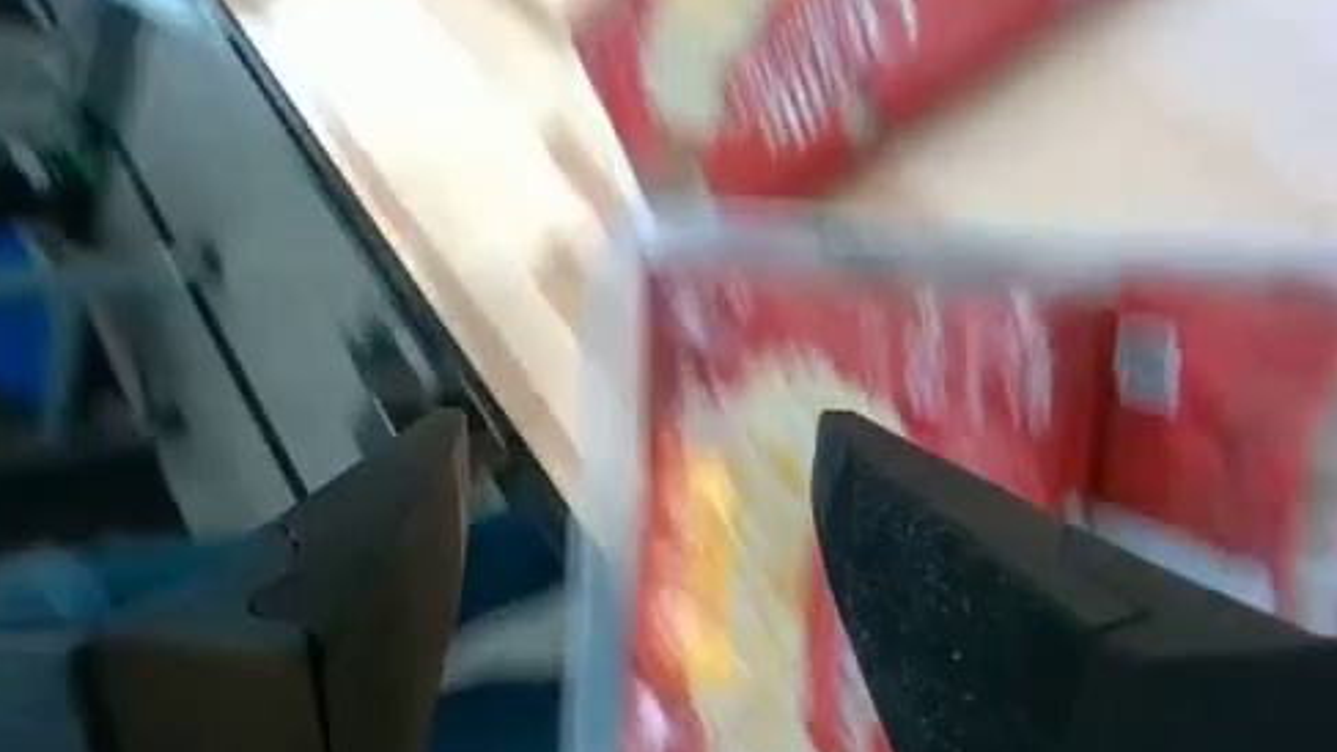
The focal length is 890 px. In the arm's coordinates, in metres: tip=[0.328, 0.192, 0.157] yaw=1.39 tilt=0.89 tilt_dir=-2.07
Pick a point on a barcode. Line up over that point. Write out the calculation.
Barcode: pixel (1148, 358)
Going straight down, the gripper lands at: (1011, 350)
Gap right in the image ≈ 0.020 m
Gap up in the image ≈ -0.002 m
Image right, in the arm's axes = (cos(yaw), sin(yaw)) = (cos(1.39), sin(1.39)) = (0.180, 0.984)
Image up, in the arm's axes = (-sin(yaw), cos(yaw)) = (-0.984, 0.180)
Move = gap right × image right + gap up × image up = 0.020 × (0.180, 0.984) + (-0.002) × (-0.984, 0.180) = (0.006, 0.019) m
Target = tip + move = (0.328, 0.192) + (0.006, 0.019) = (0.334, 0.211) m
Length of the move = √(0.006² + 0.019²) = 0.01992 m
Lined up to begin with (within 0.02 m)? 0.01992 < 0.02, so yes
